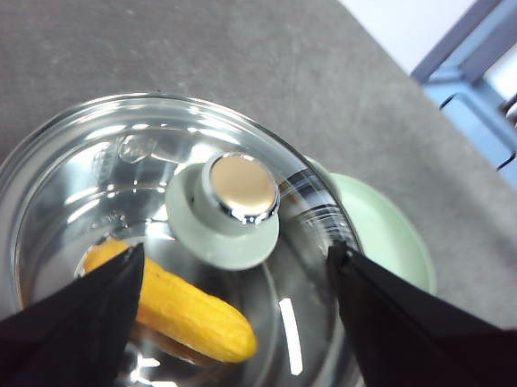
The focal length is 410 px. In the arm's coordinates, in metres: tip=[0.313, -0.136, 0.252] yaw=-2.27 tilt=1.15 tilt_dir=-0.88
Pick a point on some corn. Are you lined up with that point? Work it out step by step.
Corn: pixel (182, 307)
Where the gripper would land if it went straight down: below the picture
Error right in the picture ≈ 0.017 m
Error up in the picture ≈ 0.045 m
Picture right, in the arm's axes = (cos(yaw), sin(yaw)) = (cos(-2.27), sin(-2.27)) = (-0.644, -0.765)
Picture up, in the arm's axes = (-sin(yaw), cos(yaw)) = (0.765, -0.644)
Move = error right * picture right + error up * picture up = 0.017 * (-0.644, -0.765) + 0.045 * (0.765, -0.644) = (0.023, -0.042) m
Goal = tip + move = (0.313, -0.136) + (0.023, -0.042) = (0.336, -0.178) m
Length of the move = sqrt(0.023^2 + (-0.042)^2) = 0.048 m
Lined up (within 0.02 m)? 0.048 >= 0.02, so no
